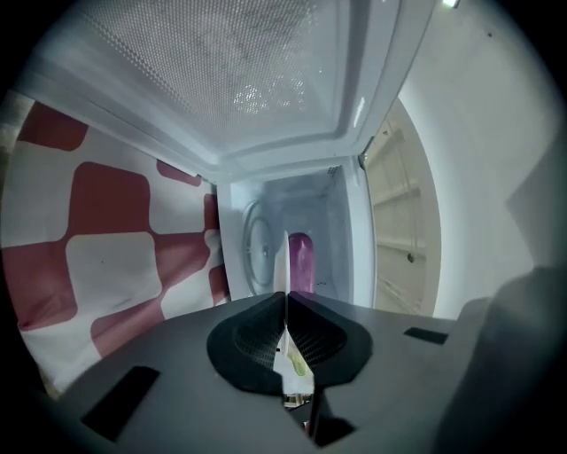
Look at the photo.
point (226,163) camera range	0.6ft
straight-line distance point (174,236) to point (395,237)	16.5ft
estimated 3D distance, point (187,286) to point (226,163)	0.7ft
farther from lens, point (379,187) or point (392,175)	point (379,187)
